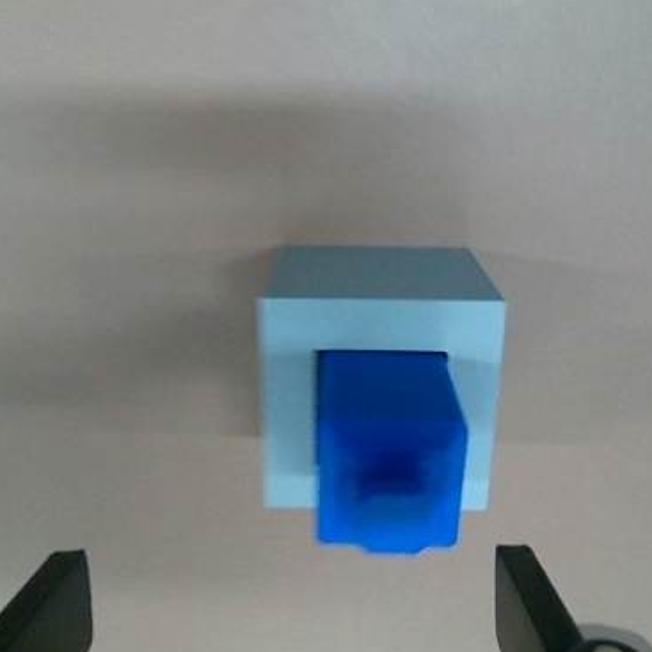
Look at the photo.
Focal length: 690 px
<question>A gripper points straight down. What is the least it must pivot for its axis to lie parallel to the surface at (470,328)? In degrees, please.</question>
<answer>Roughly 89°</answer>
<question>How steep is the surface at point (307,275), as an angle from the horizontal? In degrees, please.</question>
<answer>Roughly 89°</answer>
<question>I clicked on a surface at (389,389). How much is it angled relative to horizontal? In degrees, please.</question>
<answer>Roughly 88°</answer>
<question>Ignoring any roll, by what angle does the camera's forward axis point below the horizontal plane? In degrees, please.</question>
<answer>Roughly 70°</answer>
